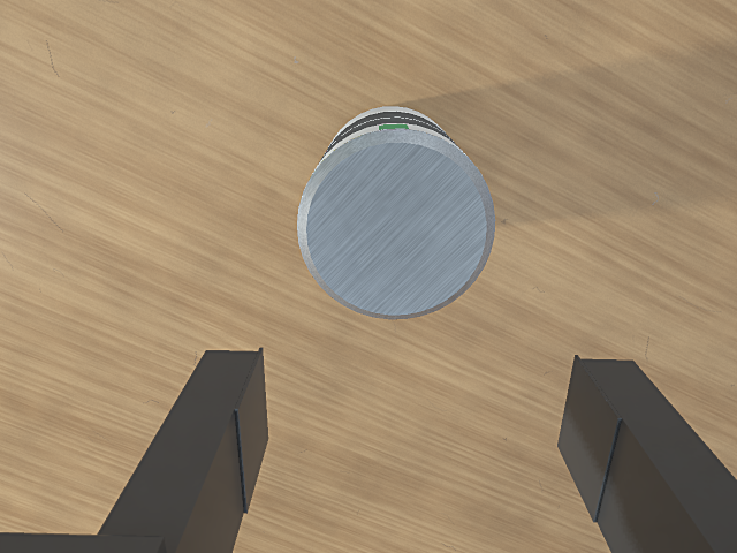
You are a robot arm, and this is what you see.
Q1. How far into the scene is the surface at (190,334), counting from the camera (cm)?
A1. About 33.5 centimeters.

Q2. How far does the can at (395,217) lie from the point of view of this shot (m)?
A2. It's about 0.190 meters away.

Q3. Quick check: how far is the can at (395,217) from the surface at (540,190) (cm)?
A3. Roughly 14.0 centimeters in a straight line.

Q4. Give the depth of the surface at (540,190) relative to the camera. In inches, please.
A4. 11.6 inches.

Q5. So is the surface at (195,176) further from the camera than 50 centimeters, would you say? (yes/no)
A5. No.

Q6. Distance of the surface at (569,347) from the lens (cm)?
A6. Somewhere near 33.3 centimeters.

